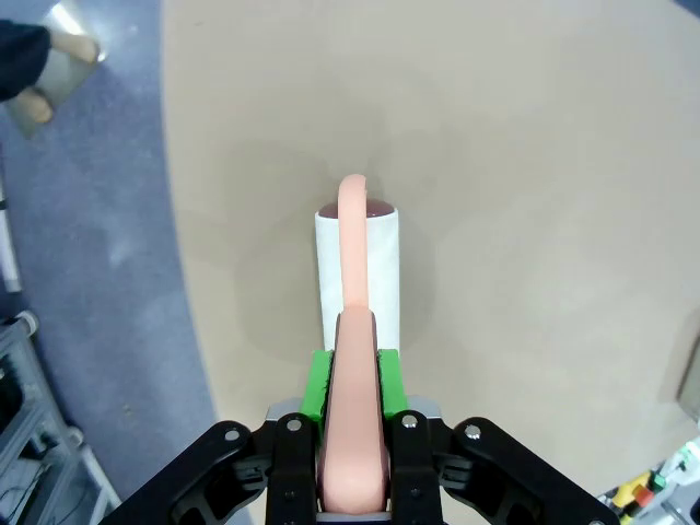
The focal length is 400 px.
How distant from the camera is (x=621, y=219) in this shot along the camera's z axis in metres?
0.276

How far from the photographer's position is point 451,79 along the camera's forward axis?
223 millimetres

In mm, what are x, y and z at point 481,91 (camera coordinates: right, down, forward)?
(85, -114, 229)

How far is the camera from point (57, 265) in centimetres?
102.1

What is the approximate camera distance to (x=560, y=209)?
263mm

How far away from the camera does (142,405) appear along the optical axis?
3.964 ft

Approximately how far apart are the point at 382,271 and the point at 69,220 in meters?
1.187

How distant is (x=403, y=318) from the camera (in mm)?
265

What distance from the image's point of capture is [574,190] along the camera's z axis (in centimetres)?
26.0

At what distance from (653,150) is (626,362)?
8.23 inches

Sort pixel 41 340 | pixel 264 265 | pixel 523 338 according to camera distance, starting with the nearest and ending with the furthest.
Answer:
pixel 264 265 → pixel 523 338 → pixel 41 340

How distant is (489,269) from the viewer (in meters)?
0.266

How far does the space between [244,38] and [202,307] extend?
0.545 feet

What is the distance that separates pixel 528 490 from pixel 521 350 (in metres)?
0.235

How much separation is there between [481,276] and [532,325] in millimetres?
68

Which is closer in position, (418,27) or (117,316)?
(418,27)

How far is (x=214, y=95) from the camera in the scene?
0.670ft

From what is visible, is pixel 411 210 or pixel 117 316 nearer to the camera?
pixel 411 210

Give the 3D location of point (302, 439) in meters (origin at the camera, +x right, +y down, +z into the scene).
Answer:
(-0.013, 0.046, 0.101)

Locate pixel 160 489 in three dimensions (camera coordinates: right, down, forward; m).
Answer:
(-0.046, 0.054, 0.079)

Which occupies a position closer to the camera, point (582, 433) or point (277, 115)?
point (277, 115)

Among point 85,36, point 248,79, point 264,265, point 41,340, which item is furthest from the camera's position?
point 41,340

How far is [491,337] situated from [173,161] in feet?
0.819
